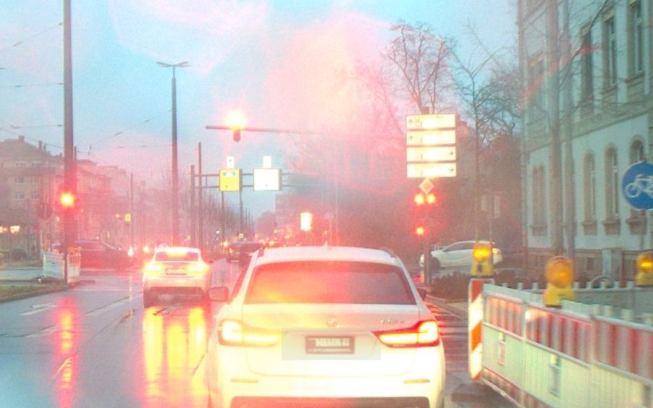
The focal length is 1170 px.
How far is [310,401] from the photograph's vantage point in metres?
7.89

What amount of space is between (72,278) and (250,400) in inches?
1378

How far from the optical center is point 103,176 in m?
74.2

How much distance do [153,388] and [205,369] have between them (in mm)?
377

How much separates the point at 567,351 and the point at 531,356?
1.23m

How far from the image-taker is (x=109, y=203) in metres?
74.2

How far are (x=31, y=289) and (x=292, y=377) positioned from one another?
101 feet

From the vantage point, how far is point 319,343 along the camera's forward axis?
797cm

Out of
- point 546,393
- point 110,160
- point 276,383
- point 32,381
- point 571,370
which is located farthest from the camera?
point 110,160

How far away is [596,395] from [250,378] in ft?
7.57

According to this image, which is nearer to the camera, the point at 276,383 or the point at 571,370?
the point at 276,383

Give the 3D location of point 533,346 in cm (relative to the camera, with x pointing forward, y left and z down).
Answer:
(980, -174, 114)

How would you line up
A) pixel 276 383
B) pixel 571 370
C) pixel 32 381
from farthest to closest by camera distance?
pixel 32 381 → pixel 571 370 → pixel 276 383

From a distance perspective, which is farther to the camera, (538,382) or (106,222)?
(106,222)

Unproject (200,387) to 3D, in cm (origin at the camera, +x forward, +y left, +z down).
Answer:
(790, 85, 119)

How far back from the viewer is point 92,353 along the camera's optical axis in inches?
302

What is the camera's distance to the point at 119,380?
302 inches

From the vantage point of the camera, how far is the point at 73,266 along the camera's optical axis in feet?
138

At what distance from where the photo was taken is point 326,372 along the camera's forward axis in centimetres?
794

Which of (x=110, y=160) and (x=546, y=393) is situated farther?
(x=110, y=160)

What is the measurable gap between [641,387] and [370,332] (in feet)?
6.30

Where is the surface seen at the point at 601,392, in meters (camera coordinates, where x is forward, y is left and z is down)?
(7.67, -1.81, 1.18)

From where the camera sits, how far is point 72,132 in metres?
44.2
